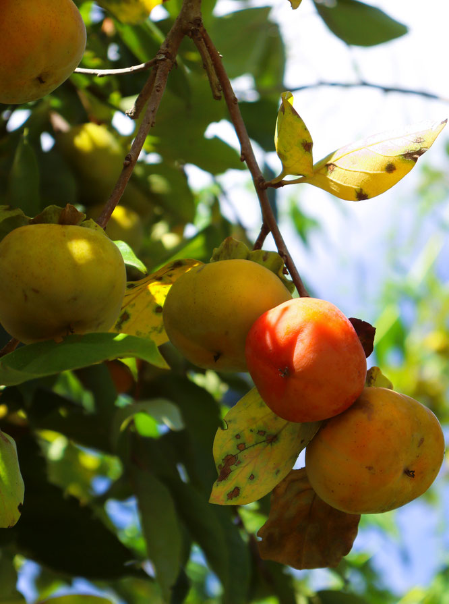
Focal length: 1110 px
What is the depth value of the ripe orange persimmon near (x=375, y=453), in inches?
20.0 inches
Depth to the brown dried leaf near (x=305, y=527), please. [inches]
22.1 inches
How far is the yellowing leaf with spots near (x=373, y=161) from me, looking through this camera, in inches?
22.0 inches
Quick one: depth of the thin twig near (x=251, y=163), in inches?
22.9 inches
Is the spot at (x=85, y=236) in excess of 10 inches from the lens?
yes
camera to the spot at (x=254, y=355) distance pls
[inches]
20.2 inches
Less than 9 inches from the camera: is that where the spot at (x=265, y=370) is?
no
